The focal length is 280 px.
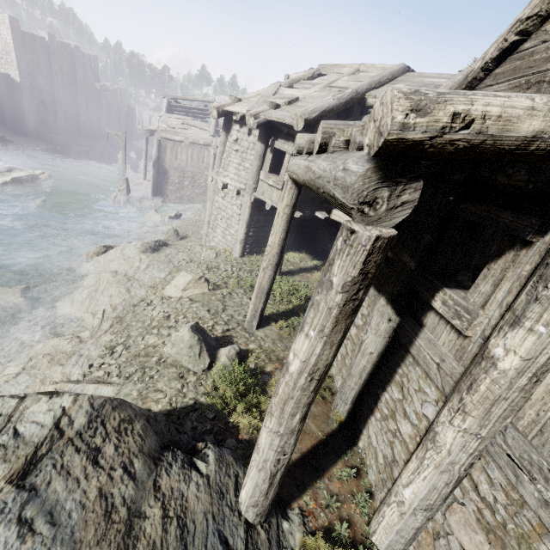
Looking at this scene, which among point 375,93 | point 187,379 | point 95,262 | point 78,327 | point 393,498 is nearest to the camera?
point 393,498

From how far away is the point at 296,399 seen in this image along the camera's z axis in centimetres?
271

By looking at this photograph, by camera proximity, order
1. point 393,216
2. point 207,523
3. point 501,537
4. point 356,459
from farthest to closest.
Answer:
point 356,459 > point 207,523 > point 501,537 > point 393,216

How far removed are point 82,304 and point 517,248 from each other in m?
11.1

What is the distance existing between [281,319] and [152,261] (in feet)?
21.8

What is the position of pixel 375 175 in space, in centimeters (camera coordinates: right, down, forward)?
(75, -74, 206)

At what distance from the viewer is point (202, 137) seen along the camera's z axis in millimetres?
24953

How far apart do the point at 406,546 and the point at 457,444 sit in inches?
72.8

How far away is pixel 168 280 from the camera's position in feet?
35.1

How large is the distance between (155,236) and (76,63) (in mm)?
43997

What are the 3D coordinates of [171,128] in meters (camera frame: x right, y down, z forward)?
(-9.34, -13.21, 24.80)

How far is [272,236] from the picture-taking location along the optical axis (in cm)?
681

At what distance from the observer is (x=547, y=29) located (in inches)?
124

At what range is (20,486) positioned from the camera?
8.07ft

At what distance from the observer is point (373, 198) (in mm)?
2127

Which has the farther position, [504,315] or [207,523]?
[207,523]

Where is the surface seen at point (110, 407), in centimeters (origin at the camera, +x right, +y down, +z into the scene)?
(-206, 166, 345)

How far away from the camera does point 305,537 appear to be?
12.1 ft

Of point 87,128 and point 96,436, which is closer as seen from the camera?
point 96,436

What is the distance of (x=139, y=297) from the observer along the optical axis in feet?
31.5

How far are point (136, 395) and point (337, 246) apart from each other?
17.6 ft

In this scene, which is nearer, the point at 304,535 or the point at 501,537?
the point at 501,537

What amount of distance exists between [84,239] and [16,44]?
121ft
